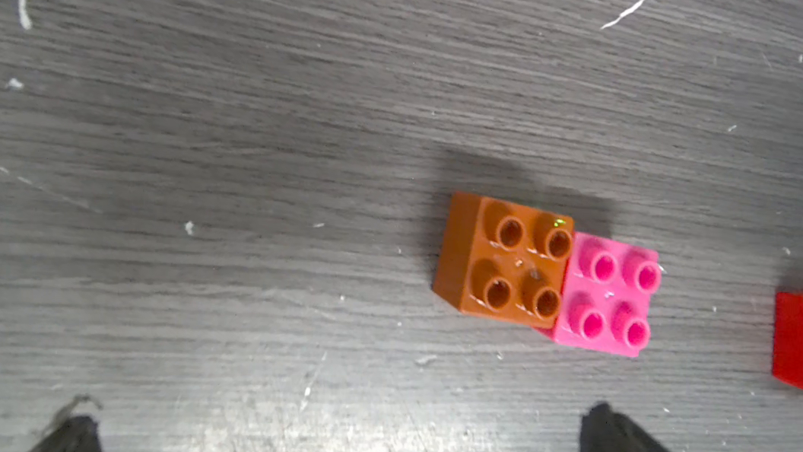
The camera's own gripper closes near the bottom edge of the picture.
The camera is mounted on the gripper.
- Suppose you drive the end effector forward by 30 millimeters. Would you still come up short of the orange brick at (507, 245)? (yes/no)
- yes
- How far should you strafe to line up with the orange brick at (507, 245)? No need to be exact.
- It comes to 5 centimeters right.
